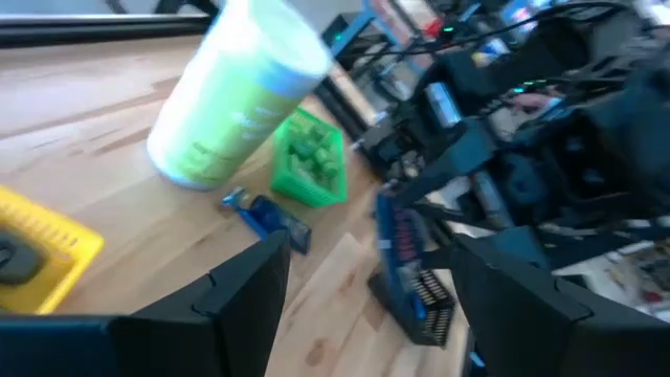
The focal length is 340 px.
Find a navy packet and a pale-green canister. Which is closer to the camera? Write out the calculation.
Navy packet: pixel (261, 215), depth: about 44.3 cm
Pale-green canister: pixel (239, 94), depth: about 30.4 cm
Depths: 30.4 < 44.3
Answer: pale-green canister
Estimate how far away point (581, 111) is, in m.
0.172
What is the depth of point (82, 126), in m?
0.360
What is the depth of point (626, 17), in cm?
35.9
